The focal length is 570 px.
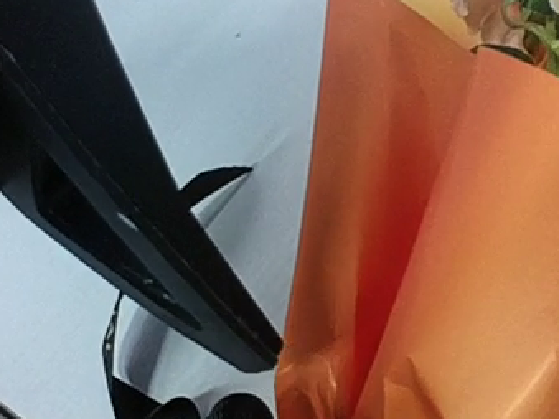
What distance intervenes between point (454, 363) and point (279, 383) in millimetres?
57

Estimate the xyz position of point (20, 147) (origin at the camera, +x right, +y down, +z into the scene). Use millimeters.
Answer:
(-49, -11, 100)

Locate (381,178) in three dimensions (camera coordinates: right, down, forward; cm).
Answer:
(2.6, -0.8, 14.2)

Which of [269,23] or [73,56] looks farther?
[269,23]

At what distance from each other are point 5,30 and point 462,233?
0.080 metres

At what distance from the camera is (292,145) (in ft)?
0.795

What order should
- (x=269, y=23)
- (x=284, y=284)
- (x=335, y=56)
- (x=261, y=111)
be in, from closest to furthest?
(x=335, y=56)
(x=284, y=284)
(x=261, y=111)
(x=269, y=23)

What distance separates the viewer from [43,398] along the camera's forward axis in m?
0.233

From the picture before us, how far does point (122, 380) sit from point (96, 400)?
0.052 ft

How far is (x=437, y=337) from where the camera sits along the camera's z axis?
0.276 feet

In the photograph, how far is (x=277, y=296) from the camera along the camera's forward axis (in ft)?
0.684

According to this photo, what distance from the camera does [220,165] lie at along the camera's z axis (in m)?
0.255

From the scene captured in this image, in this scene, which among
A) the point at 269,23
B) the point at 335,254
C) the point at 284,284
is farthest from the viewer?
the point at 269,23

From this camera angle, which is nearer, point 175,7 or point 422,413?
point 422,413

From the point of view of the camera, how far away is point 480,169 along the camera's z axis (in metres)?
0.089

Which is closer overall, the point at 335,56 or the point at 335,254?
the point at 335,254

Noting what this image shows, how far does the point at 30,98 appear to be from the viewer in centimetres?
8.2

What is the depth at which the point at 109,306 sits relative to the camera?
0.795ft

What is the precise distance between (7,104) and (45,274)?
0.204 metres

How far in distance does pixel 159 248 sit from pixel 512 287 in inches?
2.20

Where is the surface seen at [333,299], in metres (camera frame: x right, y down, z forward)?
(0.013, 0.021, 0.130)

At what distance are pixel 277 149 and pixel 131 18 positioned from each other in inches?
7.28

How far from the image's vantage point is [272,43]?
0.924 ft
